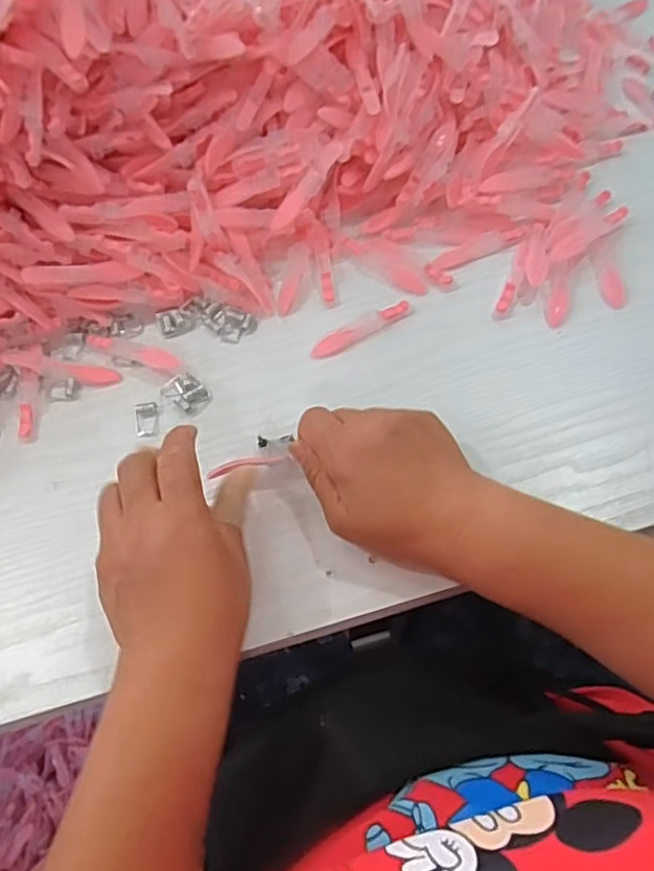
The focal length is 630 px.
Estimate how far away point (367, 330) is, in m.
0.450
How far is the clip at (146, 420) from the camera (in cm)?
43.5
